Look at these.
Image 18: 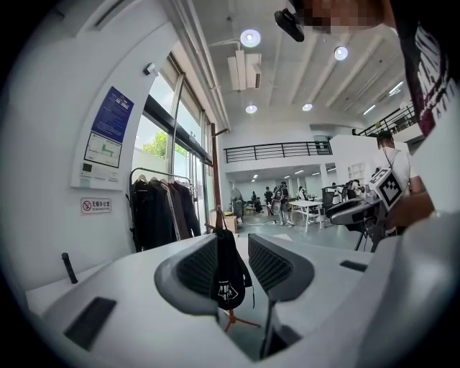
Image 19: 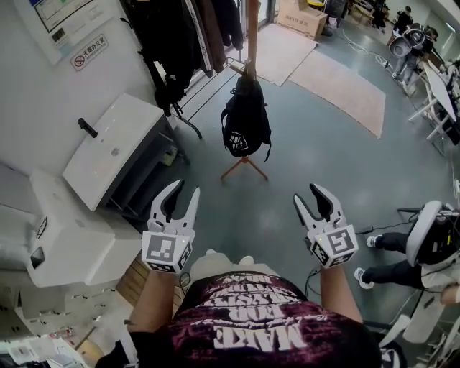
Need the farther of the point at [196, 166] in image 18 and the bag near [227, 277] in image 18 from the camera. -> The point at [196, 166] in image 18
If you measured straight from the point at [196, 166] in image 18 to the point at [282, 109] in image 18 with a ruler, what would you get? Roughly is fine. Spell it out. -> Five hundred seventy-five centimetres
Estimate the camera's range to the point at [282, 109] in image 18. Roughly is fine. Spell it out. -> Five hundred fourteen centimetres
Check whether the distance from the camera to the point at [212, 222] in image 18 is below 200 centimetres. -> No
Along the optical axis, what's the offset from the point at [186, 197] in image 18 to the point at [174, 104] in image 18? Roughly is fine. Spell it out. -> Sixty-six centimetres
